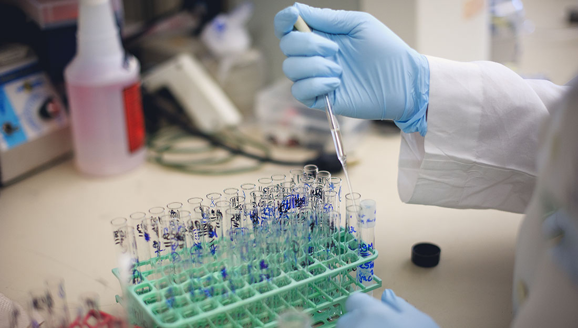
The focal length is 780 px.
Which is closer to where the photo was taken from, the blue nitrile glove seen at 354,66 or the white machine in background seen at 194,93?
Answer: the blue nitrile glove
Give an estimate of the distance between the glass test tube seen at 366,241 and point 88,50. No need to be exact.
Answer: roughly 491 mm
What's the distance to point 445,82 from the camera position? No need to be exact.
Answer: roughly 902 mm
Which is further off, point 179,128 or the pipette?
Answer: point 179,128
